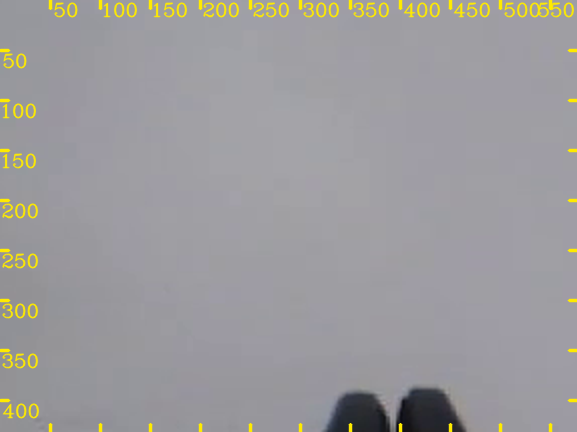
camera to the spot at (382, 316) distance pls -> The distance between the lens and the spot at (382, 316) is 615 millimetres.
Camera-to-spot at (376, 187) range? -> The spot at (376, 187) has a depth from the camera of 581 millimetres.
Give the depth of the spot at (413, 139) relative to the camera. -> The estimated depth of the spot at (413, 139) from the camera is 566 millimetres.
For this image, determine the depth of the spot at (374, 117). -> The picture puts the spot at (374, 117) at a depth of 563 millimetres.
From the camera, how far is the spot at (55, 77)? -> The camera sees the spot at (55, 77) at a depth of 574 millimetres.
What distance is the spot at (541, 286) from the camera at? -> From the lens, the spot at (541, 286) is about 597 millimetres away.
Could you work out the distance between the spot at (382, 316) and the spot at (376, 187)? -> Going straight from the spot at (382, 316) to the spot at (376, 187) covers 86 millimetres.
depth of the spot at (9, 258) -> Seen from the camera, the spot at (9, 258) lies at a depth of 620 millimetres.
